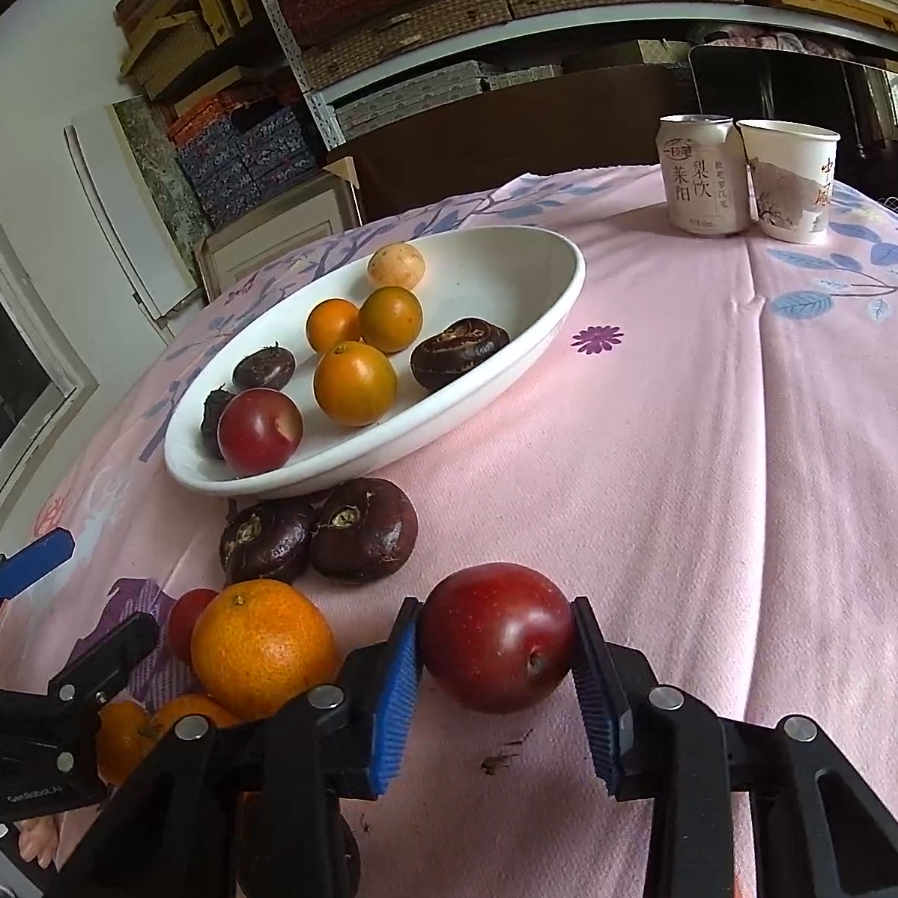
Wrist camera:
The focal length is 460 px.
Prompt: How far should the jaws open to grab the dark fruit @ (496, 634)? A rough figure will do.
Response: About 4 cm.

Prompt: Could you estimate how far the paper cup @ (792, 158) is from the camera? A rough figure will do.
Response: About 19 cm.

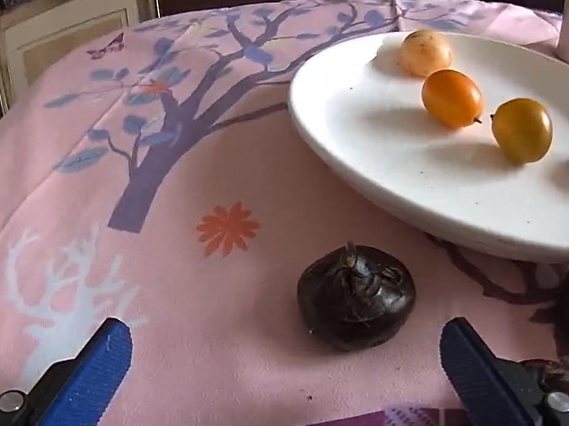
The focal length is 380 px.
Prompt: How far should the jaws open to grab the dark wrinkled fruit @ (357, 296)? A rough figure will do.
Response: About 4 cm.

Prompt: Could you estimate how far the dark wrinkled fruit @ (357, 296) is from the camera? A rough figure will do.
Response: About 13 cm.

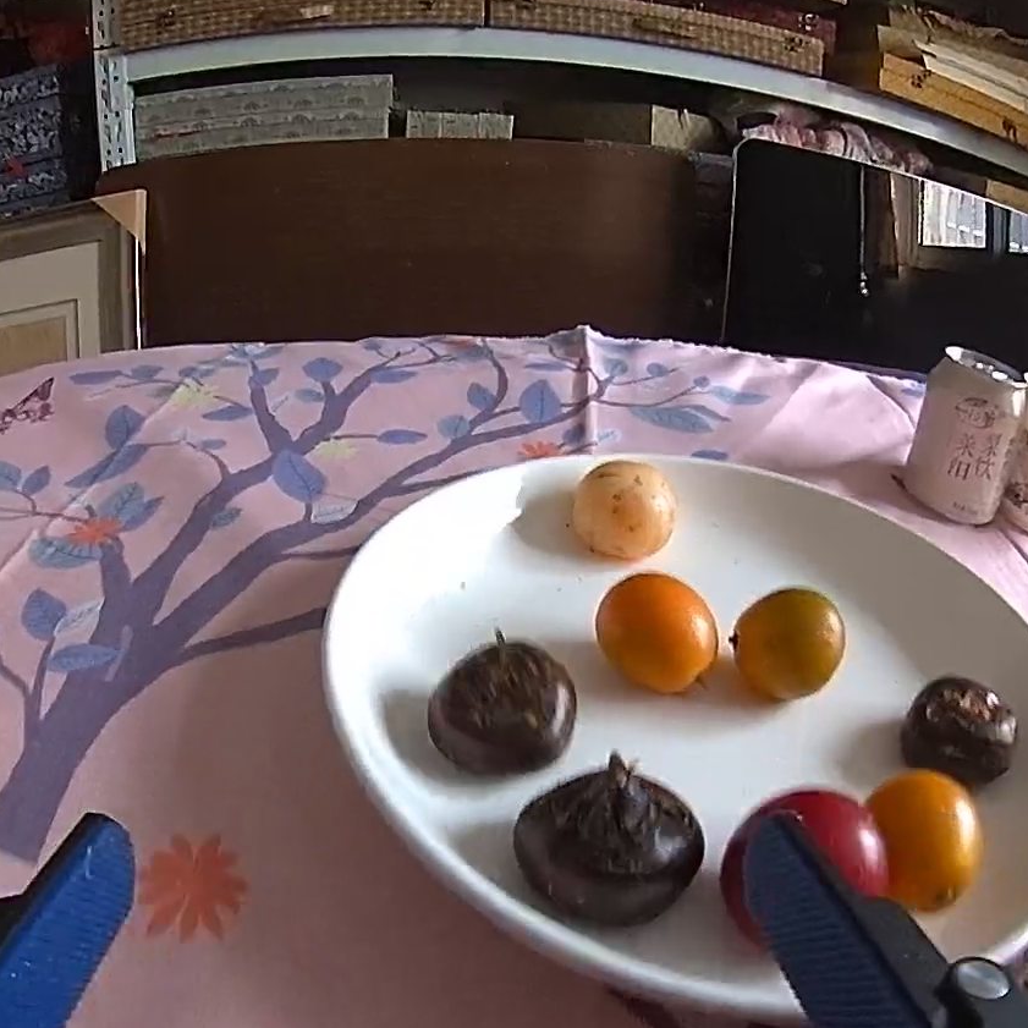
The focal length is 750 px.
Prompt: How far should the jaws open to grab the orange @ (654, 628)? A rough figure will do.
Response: About 4 cm.

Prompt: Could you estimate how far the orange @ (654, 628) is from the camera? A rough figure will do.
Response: About 22 cm.

